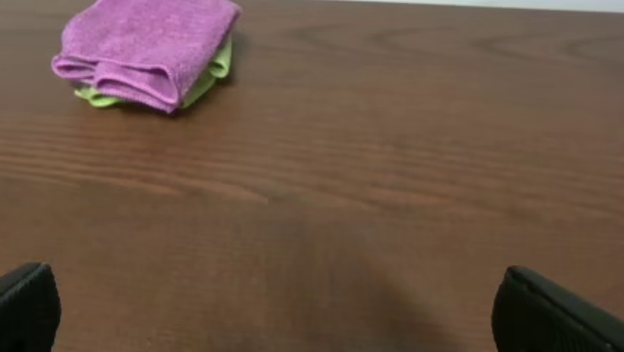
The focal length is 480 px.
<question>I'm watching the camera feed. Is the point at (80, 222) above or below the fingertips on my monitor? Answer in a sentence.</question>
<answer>The point at (80, 222) appears above the fingertips in the picture.</answer>
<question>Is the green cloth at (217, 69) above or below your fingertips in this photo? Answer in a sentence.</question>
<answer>The green cloth at (217, 69) appears above the fingertips in the photo.</answer>
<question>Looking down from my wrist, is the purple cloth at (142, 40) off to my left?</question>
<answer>Yes.</answer>
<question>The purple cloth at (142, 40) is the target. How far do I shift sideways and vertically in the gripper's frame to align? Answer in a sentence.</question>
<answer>To line the gripper up with the purple cloth at (142, 40) in its own frame, it should move 10.8 cm left and 4.2 cm down.</answer>
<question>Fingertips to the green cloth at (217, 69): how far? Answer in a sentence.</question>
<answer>Right now, the green cloth at (217, 69) is 33.5 cm from the gripper tips.</answer>
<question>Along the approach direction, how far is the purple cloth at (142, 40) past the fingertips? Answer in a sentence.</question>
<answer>The remaining forward travel before the fingers are even with the purple cloth at (142, 40) is 31.6 cm.</answer>
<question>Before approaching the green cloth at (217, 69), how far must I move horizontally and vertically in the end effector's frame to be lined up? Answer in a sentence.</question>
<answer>In the gripper's own frame, pointing the fingers straight at the green cloth at (217, 69) calls for a shift of 4.8 cm left and 7.1 cm down.</answer>
